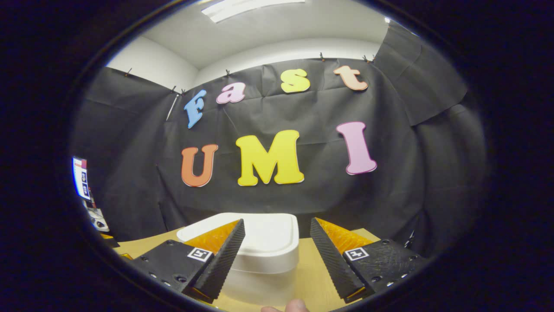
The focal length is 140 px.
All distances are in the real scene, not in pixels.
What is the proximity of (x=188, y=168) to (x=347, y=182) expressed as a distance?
3.079 feet

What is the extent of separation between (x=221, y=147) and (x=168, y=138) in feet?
1.919

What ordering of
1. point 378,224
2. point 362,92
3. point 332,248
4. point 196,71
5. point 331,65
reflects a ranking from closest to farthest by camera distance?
point 332,248, point 378,224, point 362,92, point 331,65, point 196,71

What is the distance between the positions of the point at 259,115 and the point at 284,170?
1.281 ft

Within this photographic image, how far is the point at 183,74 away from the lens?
3.413ft

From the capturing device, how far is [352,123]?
615mm

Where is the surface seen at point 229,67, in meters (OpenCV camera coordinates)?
(-0.524, -1.141, 1.071)

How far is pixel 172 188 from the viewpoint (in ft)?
2.499

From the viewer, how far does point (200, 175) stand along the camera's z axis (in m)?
0.752

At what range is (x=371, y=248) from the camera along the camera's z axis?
61 millimetres

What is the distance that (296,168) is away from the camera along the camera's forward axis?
66.4 cm

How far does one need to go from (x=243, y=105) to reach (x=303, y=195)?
0.698 meters

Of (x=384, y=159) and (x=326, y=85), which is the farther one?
(x=326, y=85)

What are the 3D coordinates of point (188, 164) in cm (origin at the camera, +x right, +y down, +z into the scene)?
(-59.9, 1.5, 78.0)

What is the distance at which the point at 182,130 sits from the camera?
0.857 meters

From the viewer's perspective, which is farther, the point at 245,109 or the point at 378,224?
the point at 245,109

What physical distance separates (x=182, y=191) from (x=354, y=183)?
3.367 feet

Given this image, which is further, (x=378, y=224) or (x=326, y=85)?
(x=326, y=85)

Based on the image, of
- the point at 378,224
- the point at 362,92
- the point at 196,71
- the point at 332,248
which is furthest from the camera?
the point at 196,71

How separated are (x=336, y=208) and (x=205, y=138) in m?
0.893

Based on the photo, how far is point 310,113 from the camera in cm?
69.7

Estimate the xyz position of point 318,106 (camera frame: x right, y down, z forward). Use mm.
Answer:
(219, -354, 695)

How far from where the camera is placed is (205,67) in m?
1.249
